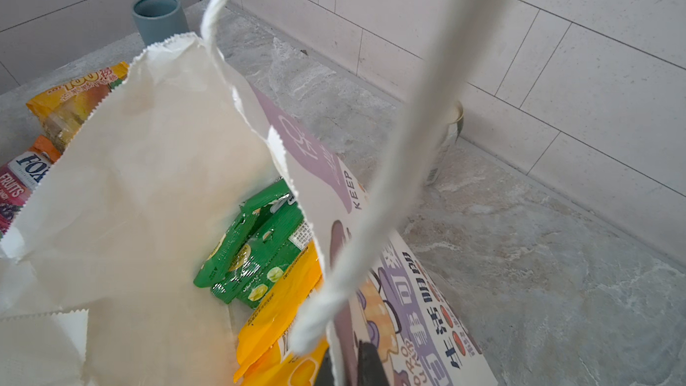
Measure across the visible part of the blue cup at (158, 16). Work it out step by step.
Real size ≈ 7.4 cm
Opposite edges: (136, 25), (182, 8)
Size in pixels = √((182 - 136)² + (25 - 8)²) = 49 px
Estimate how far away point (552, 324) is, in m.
0.376
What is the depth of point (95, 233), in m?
0.206
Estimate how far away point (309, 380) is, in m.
0.265
